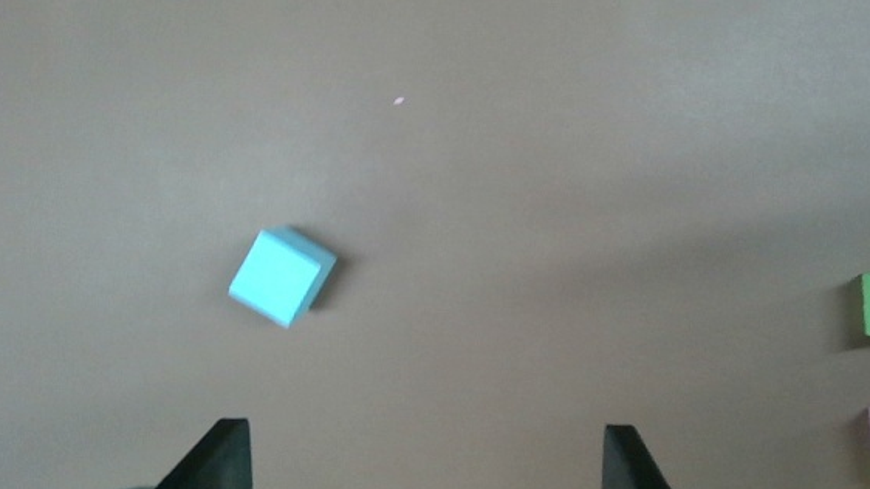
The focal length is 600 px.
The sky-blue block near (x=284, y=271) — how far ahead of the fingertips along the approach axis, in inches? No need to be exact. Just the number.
13

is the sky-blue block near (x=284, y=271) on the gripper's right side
no

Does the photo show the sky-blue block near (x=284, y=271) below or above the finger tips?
above

